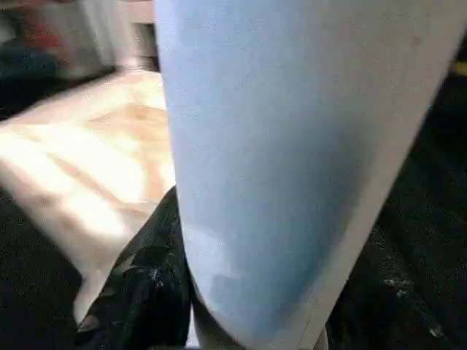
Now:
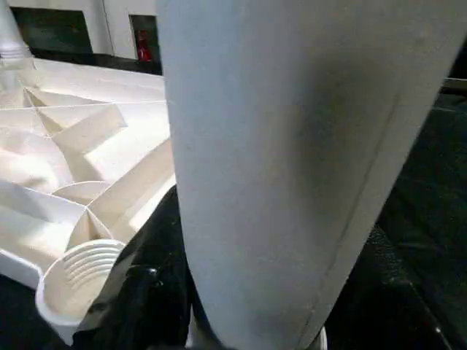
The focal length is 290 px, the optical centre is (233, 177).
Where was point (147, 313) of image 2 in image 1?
on the gripper
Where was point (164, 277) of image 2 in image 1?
on the gripper
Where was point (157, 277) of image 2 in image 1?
on the gripper
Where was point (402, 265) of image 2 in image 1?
on the gripper
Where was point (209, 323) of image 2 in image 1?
on the gripper
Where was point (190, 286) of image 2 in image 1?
on the gripper
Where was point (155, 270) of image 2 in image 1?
on the gripper
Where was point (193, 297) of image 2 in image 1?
on the gripper
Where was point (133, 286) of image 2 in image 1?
on the gripper
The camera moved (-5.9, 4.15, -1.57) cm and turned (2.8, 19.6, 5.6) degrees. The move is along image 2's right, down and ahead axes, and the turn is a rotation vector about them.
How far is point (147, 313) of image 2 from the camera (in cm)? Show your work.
Match in image 1: it moves with the camera, so can't triangulate
Estimated depth ~ 5.9 cm
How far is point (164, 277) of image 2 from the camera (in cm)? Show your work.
Match in image 1: it moves with the camera, so can't triangulate
Estimated depth ~ 6.5 cm
